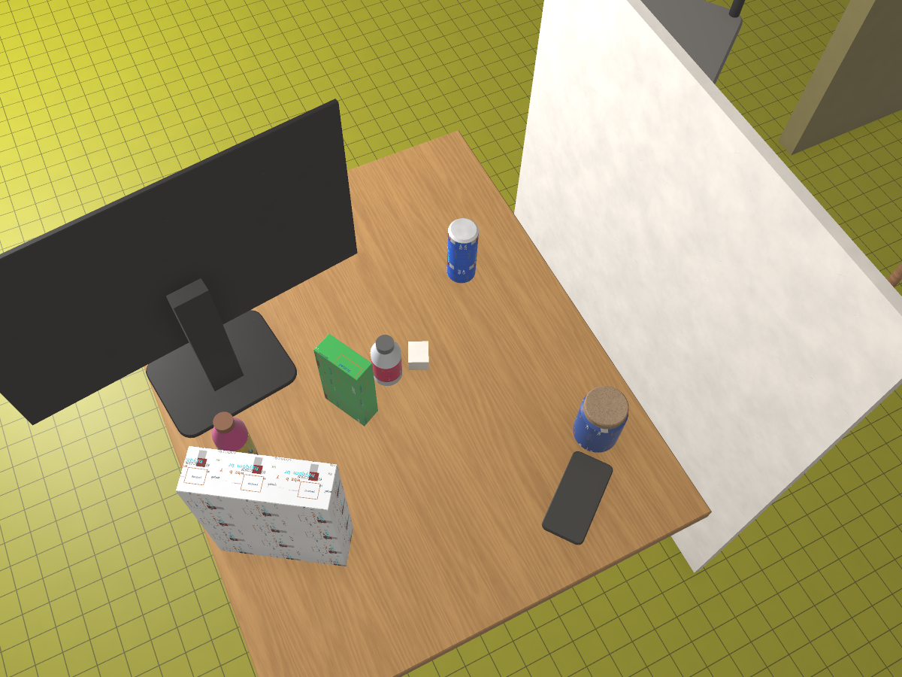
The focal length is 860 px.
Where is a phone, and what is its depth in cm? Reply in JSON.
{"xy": [577, 498], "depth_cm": 137.7}
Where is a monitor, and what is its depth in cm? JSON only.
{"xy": [180, 279], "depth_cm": 122.0}
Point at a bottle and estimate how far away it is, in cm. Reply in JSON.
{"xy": [386, 360], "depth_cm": 140.6}
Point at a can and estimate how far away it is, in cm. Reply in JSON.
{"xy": [462, 250], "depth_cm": 148.6}
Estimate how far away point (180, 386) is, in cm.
145.6
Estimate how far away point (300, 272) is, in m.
1.384
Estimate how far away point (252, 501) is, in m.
1.089
